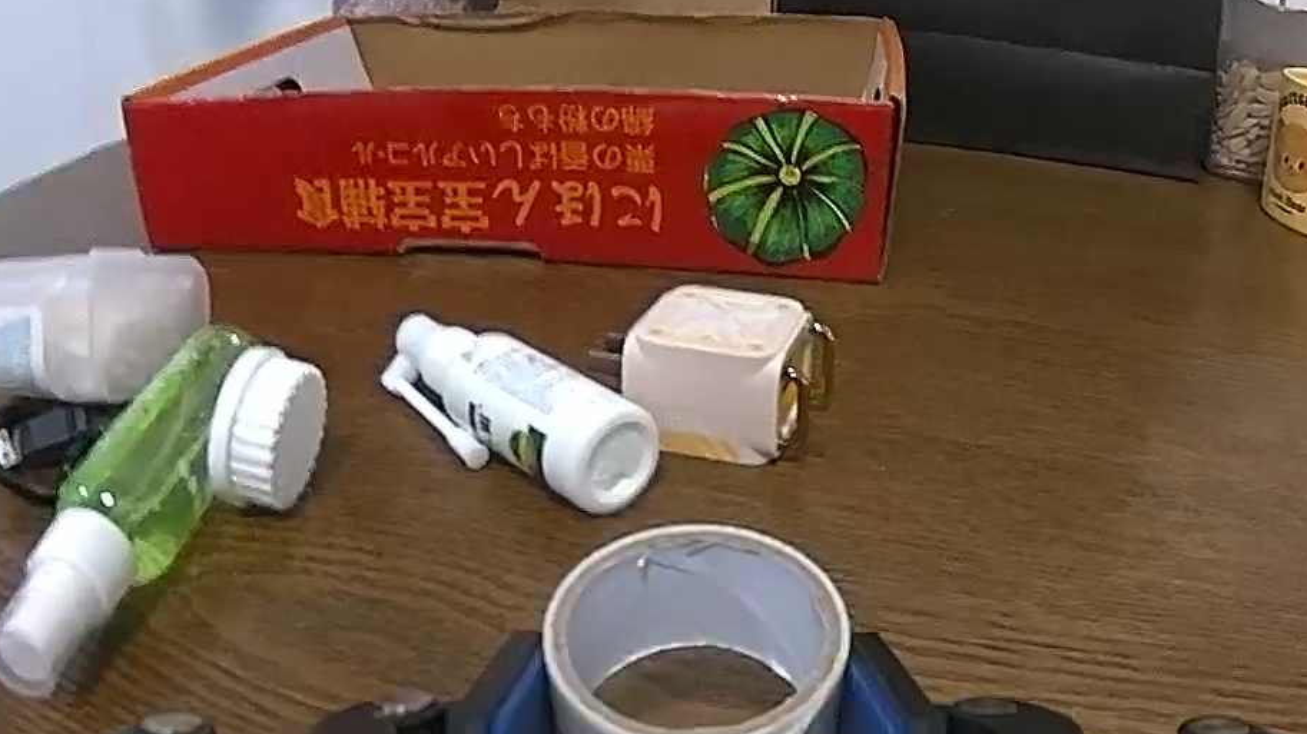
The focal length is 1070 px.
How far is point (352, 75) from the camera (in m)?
0.598
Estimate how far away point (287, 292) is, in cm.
39.1
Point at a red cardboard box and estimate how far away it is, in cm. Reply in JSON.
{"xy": [587, 138], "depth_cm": 38.4}
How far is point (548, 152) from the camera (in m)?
0.390
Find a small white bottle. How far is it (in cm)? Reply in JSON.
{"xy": [516, 402], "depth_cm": 26.5}
